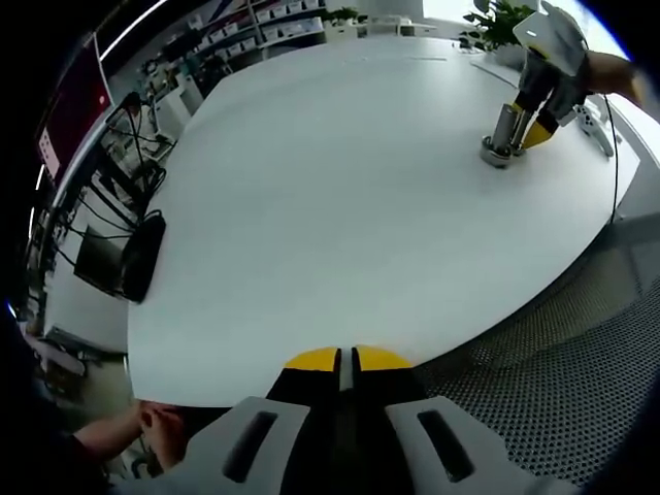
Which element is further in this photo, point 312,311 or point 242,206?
point 242,206

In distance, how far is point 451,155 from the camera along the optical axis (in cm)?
19.0

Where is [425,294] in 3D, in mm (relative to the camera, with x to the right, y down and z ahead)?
(56, 29, 135)

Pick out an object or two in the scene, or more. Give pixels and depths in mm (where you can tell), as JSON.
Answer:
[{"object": "black bag", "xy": [139, 253]}, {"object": "stud", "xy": [502, 131], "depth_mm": 141}, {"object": "plant", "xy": [496, 15]}]

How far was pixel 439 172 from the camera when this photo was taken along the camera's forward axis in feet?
0.592

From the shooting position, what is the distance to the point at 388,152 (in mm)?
202

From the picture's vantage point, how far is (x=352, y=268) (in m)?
0.152

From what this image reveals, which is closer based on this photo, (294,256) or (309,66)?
(294,256)

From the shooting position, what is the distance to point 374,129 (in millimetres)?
225

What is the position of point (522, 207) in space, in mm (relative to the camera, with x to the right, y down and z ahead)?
(171, -41, 150)

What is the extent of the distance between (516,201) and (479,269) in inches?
3.63

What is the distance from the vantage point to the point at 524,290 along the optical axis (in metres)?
0.119

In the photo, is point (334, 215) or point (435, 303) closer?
point (435, 303)

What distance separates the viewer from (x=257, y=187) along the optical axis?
0.208m

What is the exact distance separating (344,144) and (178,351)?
266 millimetres

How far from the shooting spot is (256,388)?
0.122 meters

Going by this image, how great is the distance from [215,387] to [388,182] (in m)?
0.225

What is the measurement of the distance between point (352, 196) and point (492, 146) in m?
0.158
